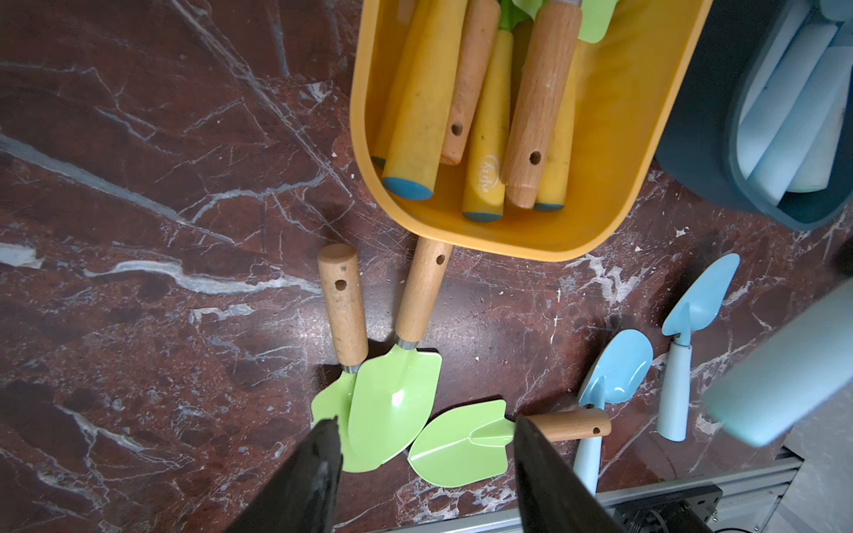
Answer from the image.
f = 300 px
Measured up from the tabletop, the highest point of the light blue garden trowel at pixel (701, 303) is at 29 mm.
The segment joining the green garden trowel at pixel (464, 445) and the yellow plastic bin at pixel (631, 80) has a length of 297 mm.
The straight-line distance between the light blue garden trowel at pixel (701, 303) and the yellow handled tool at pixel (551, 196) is 243 mm.
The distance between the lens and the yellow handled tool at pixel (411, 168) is 136 mm.
